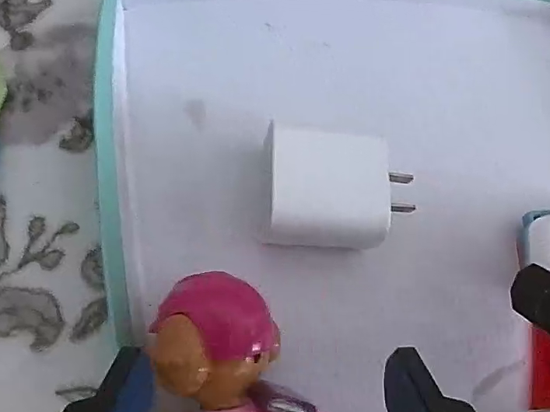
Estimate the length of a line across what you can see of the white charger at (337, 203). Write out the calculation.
Actual size ~ 4.0 cm
Endpoints: (336, 247), (341, 133)
Size in pixels = sqrt((341 - 336)**2 + (247 - 133)**2) = 114 px
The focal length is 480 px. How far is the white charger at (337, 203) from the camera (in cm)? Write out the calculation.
Distance from the camera = focal length * actual size / size in pixels = 480 * 4.0 / 114 = 16.8 cm
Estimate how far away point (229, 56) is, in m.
0.20
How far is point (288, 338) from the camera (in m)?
0.17
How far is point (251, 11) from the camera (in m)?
0.20
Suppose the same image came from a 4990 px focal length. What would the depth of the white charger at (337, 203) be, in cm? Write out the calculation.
Distance from the camera = focal length * actual size / size in pixels = 4990 * 4.0 / 114 = 175.1 cm
